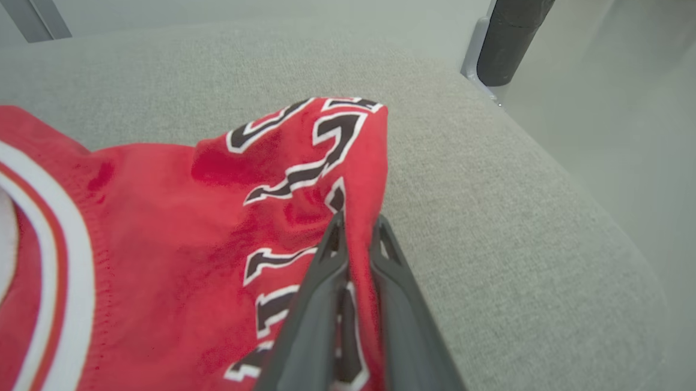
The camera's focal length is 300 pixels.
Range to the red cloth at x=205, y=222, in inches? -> Roughly 4.4in
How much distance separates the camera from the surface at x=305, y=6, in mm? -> Roughly 635mm
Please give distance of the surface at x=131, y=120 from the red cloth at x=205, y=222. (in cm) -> Roughly 14.3cm
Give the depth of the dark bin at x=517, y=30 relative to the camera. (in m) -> Roughly 0.879m
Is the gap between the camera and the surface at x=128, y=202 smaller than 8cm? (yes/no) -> No
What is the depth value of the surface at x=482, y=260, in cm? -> Roughly 15.9cm
